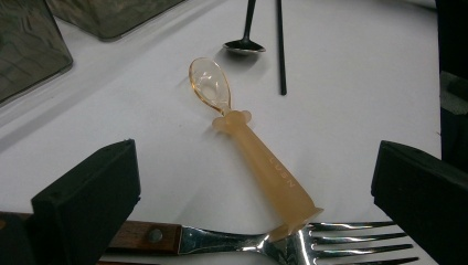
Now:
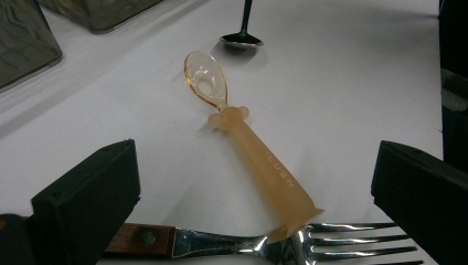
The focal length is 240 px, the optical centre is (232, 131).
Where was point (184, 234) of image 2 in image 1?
[190, 232]
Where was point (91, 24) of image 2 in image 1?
[100, 33]
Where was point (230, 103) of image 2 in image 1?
[233, 107]
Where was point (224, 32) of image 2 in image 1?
[227, 39]
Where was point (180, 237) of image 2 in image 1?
[186, 235]
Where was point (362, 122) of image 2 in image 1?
[361, 125]
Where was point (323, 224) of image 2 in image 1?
[323, 223]
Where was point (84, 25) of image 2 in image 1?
[93, 34]
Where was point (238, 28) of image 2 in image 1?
[241, 34]
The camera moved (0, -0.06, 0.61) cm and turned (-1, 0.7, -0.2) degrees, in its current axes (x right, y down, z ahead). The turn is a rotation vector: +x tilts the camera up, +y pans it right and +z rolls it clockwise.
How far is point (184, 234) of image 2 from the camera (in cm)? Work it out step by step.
Match in image 1: (190, 232)
Lens distortion: small
With the camera's turn undone = (190, 232) rotated by (1, -0.7, 0.2) degrees = (187, 227)
Parallax in y = 227 - 234 = -7 px, too small to triangulate
Estimated depth: about 10.5 cm
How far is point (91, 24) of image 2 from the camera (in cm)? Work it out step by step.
Match in image 1: (100, 33)
Lens distortion: small
With the camera's turn undone = (100, 33) rotated by (1, -0.7, 0.2) degrees = (96, 27)
Parallax in x = 96 - 91 = 5 px, too small to triangulate
Estimated depth: about 18.5 cm
